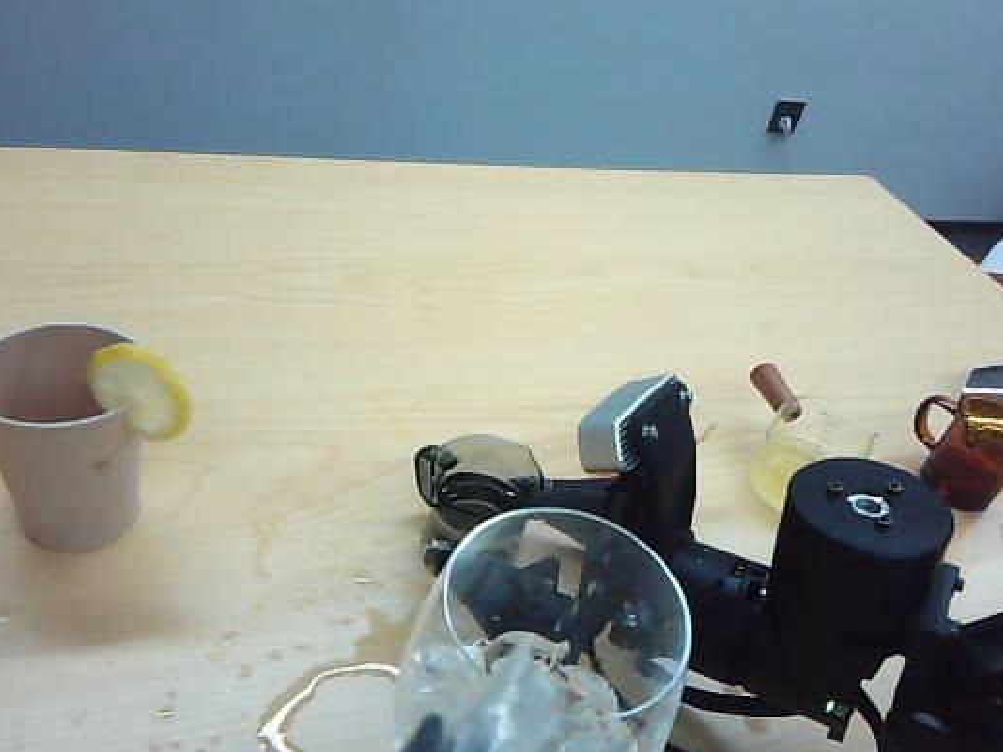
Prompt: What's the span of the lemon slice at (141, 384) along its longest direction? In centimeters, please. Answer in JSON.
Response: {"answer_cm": 4.8}

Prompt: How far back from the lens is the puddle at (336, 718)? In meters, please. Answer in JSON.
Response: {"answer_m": 0.394}

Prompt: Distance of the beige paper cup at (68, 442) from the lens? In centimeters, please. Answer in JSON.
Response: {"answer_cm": 37.8}

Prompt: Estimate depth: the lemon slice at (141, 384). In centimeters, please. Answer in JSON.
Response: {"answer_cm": 38.0}

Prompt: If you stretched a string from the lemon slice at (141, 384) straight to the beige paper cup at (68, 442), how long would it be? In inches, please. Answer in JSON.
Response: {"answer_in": 1.5}

